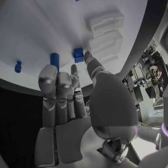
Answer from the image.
- Kindly provide the distance between the small blue block at column 79, row 55 and the blue peg at column 54, row 58. Give it in cm.
= 4.4
- Width across the small blue block at column 79, row 55, please. Give it in cm.
= 1.8
- Range to the small blue block at column 79, row 55? Give it in cm.
= 10.8
- How far is the blue peg at column 54, row 58 from me, looking through this camera? Give it in cm.
= 9.0
